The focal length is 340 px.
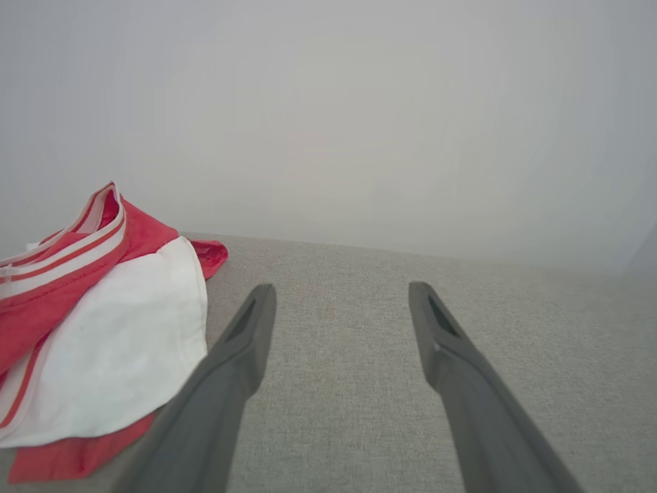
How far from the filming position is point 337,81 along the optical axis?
49.3cm

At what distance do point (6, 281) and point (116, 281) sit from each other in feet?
0.19

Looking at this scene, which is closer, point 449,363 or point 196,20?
point 449,363

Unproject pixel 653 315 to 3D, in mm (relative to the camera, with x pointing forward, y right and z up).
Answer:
(354, 364, -78)

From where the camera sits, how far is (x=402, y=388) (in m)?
0.25

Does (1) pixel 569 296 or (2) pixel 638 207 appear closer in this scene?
(1) pixel 569 296

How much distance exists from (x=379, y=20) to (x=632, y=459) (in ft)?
1.75

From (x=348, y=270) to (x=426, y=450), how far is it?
20.1 centimetres

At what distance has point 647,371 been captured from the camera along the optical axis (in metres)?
0.28

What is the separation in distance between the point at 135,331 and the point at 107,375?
28 millimetres

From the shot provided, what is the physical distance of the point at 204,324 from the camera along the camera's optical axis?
0.25m

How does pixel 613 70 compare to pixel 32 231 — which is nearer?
pixel 613 70

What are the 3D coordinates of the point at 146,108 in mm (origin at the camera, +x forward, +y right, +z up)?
(513, -274, 208)

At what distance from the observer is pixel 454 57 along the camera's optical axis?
1.560ft

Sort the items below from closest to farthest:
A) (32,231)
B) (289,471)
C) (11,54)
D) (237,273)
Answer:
(289,471)
(237,273)
(11,54)
(32,231)

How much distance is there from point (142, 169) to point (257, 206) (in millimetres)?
192

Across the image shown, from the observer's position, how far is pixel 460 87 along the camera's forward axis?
1.628ft

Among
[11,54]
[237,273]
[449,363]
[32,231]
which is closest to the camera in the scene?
[449,363]

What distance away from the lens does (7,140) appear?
53.8 centimetres

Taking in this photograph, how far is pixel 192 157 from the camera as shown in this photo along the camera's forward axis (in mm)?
551

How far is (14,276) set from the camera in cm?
18.8

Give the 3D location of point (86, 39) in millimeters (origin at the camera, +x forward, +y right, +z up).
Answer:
(463, -336, 287)

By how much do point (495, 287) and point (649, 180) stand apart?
0.48m
